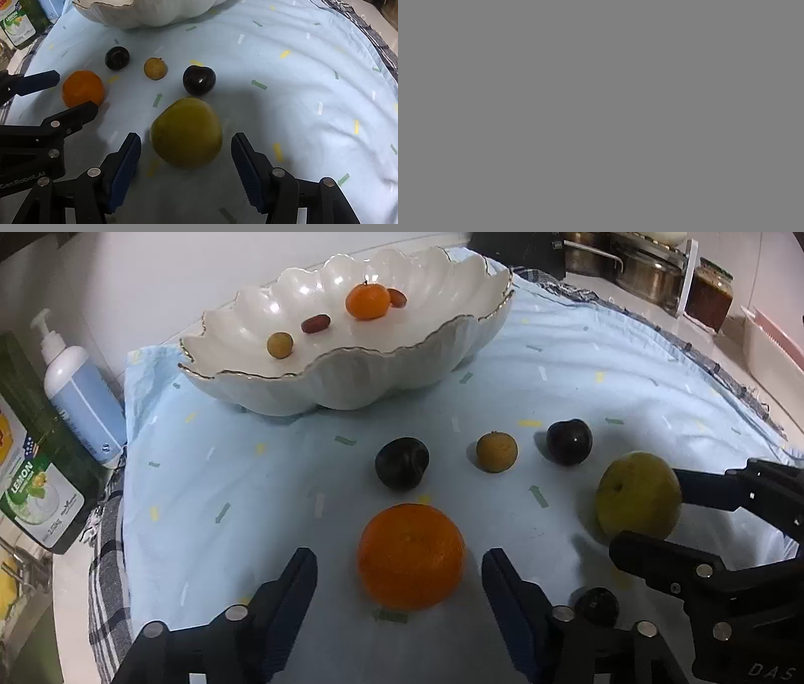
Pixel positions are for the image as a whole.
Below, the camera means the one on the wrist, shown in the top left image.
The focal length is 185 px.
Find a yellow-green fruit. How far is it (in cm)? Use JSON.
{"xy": [186, 135], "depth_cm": 10.3}
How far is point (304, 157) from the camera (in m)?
0.115
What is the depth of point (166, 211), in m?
0.108
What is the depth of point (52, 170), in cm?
7.6
